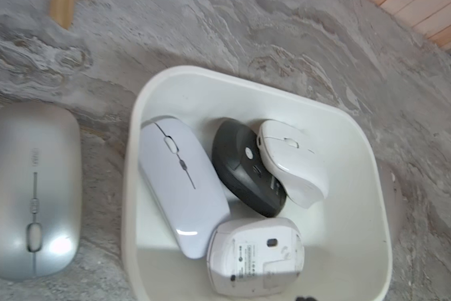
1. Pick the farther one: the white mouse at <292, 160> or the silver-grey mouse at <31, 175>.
It's the white mouse.
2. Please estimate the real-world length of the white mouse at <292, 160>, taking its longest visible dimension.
Around 3.6 in, longest side.
